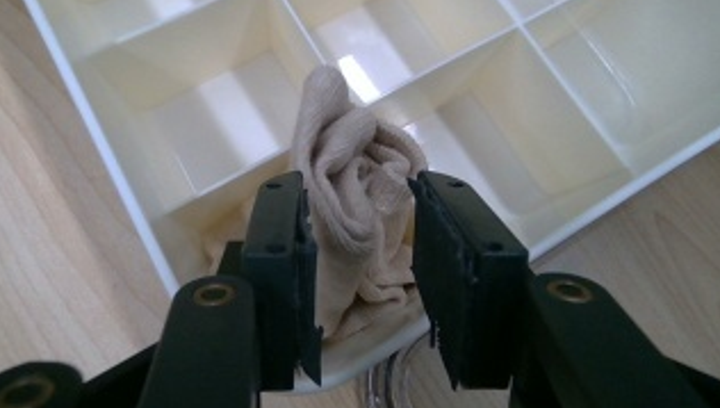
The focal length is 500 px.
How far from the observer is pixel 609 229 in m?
0.202

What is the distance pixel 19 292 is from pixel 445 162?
16.7 cm

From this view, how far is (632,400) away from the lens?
0.053m

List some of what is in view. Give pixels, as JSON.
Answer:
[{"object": "rolled beige sock", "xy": [354, 188]}]

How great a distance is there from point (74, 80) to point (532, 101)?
14.6 cm

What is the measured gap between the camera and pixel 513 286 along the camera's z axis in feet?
0.241

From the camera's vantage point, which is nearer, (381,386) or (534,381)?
(534,381)

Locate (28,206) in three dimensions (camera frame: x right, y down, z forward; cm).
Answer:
(-12.7, 0.1, 17.9)

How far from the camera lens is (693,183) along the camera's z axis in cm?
21.0

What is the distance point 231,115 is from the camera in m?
0.194

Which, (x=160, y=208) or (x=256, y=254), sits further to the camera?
(x=160, y=208)

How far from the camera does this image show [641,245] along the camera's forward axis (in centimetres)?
20.2

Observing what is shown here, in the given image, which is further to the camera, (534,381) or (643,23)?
(643,23)

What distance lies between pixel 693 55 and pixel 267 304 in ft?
0.606

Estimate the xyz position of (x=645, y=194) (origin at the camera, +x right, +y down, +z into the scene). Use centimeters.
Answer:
(11.3, -0.4, 20.7)

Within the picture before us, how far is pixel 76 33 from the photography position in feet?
0.502

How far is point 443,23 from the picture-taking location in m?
0.201

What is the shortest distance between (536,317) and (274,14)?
0.145 metres
